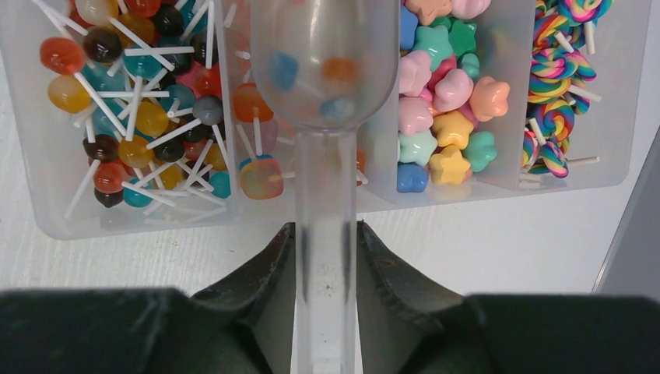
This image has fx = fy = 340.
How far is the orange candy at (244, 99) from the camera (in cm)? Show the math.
Physical size: about 1.7 cm
Endpoints: (237, 88), (256, 118)
Size in pixels = sqrt((256 - 237)^2 + (118 - 88)^2) = 36 px
Distance = focal length * physical size / size in pixels = 340 * 1.7 / 36 = 16.1 cm
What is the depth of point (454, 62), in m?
0.18
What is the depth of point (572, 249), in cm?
27.0
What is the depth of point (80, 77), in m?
0.13
